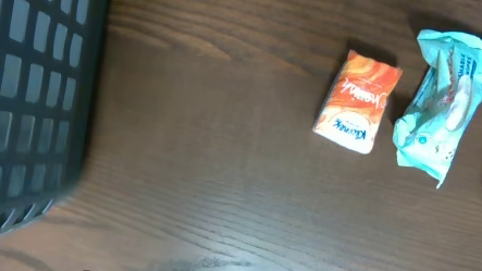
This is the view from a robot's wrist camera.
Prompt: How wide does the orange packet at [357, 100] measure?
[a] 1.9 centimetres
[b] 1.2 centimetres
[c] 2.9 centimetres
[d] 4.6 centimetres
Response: d

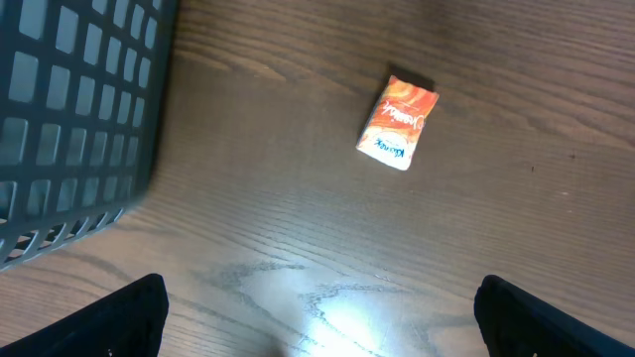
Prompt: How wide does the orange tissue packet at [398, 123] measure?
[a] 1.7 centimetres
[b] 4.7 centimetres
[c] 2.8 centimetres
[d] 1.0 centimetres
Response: b

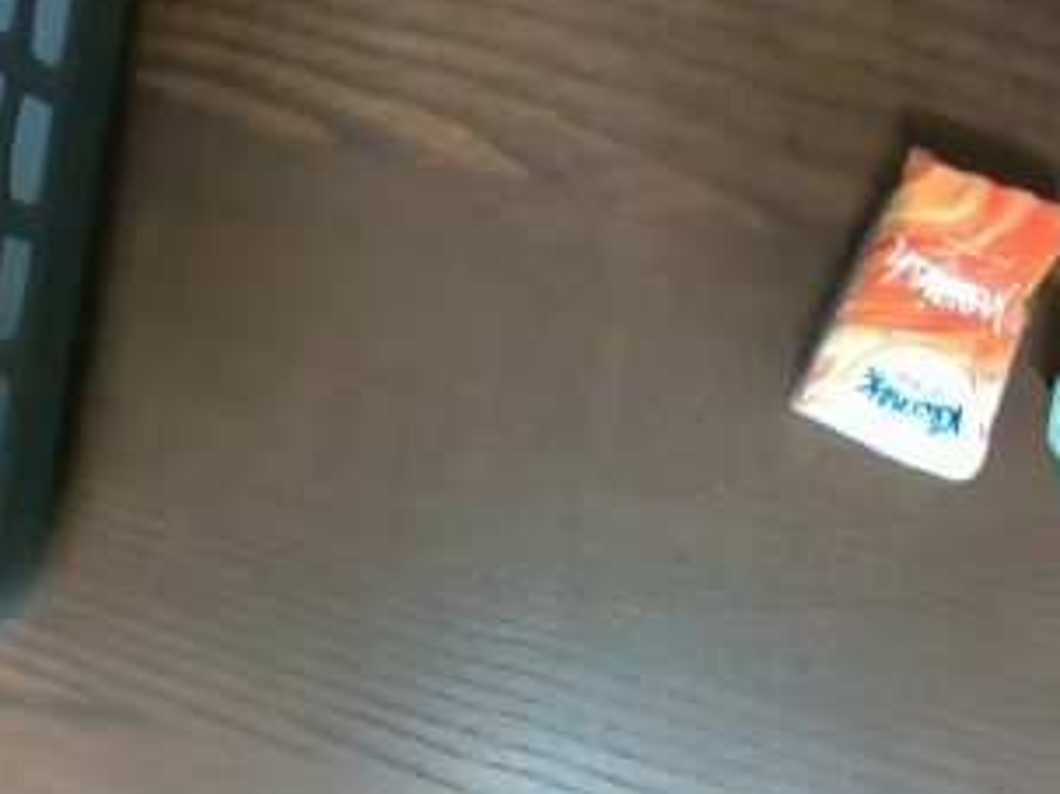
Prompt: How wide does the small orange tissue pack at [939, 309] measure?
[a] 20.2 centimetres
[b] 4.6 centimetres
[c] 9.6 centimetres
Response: b

